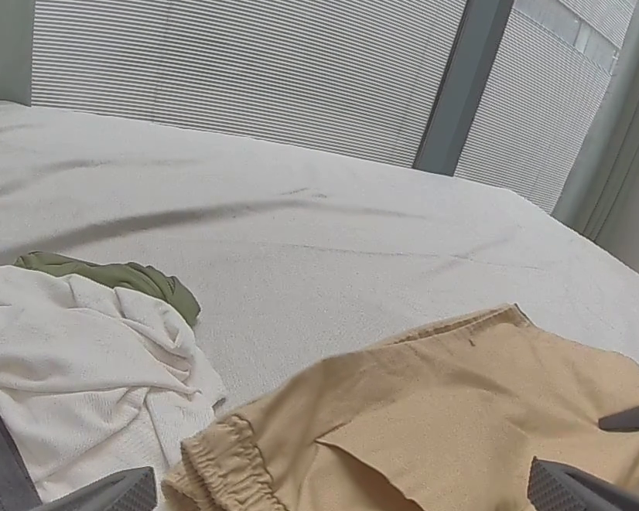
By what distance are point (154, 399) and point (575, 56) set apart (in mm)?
1844

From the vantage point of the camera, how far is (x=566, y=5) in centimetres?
123.3

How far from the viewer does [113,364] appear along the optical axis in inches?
8.50

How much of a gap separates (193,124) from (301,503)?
3.810ft

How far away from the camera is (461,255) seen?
0.66 meters

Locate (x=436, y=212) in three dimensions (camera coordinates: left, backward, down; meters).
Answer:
(-0.263, -0.878, -0.099)

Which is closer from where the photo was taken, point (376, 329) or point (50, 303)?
point (50, 303)

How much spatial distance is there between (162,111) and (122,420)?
3.574 ft

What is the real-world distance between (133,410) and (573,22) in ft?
6.04

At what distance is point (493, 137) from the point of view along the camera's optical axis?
1433mm

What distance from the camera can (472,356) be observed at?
314mm

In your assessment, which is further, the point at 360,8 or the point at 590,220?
the point at 590,220

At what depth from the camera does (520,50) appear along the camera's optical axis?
4.204 feet

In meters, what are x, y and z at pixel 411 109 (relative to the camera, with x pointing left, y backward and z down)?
(-0.332, -1.397, -0.536)

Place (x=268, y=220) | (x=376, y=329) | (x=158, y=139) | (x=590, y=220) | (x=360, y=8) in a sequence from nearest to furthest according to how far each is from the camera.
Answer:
(x=376, y=329), (x=268, y=220), (x=158, y=139), (x=360, y=8), (x=590, y=220)

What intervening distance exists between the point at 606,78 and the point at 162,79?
5.864 feet

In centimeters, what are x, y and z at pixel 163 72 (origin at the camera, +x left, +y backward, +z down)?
(44.4, -104.5, -52.2)

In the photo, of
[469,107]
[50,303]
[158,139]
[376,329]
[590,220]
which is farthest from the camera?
[590,220]

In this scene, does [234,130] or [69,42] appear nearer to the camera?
[69,42]

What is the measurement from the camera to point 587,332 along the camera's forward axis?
527 mm

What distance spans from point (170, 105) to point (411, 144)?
2.837 ft

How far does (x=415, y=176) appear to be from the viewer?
3.931 ft

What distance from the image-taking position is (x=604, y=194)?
5.288 ft
